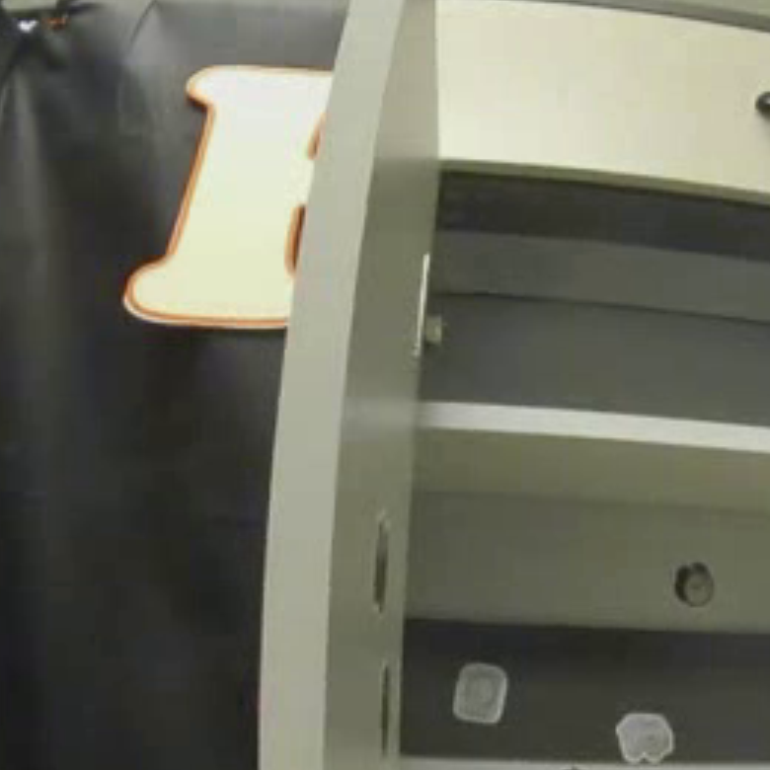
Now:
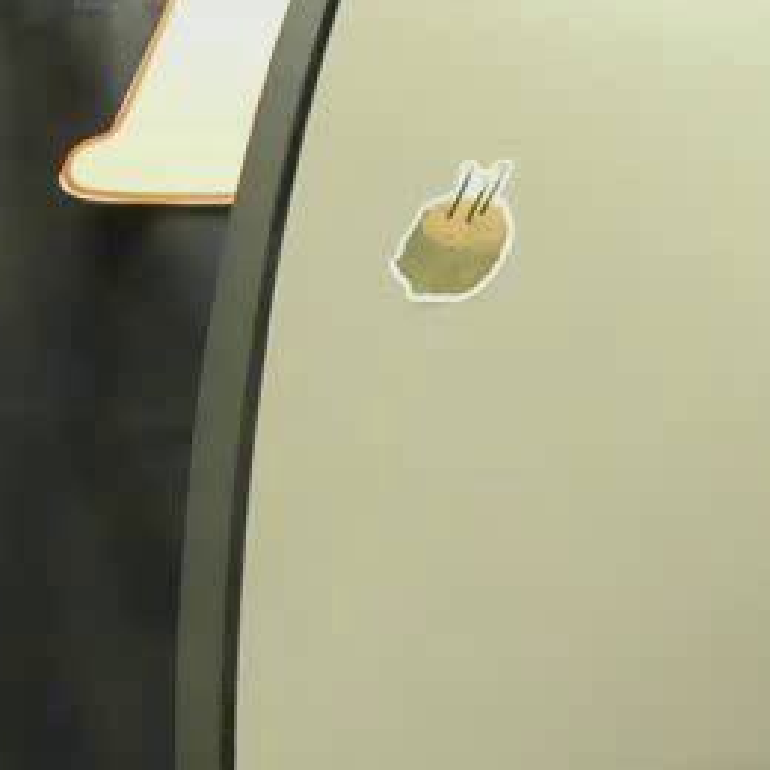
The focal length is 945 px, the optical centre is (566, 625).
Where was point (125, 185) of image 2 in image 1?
[184, 308]
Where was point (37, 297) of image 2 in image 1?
[98, 398]
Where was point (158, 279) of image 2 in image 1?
[214, 390]
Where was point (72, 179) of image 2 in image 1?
[135, 301]
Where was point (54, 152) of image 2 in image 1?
[114, 272]
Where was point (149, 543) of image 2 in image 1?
[215, 613]
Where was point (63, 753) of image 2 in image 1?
out of view
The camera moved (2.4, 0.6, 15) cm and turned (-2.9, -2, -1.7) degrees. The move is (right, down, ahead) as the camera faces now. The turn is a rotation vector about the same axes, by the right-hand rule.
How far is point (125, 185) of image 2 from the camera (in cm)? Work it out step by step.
In image 1: (184, 308)
Lens distortion: too large to triangulate
Estimated depth: about 54.1 cm
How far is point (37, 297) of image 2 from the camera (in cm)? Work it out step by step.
In image 1: (98, 398)
Lens distortion: too large to triangulate
Estimated depth: about 56.5 cm
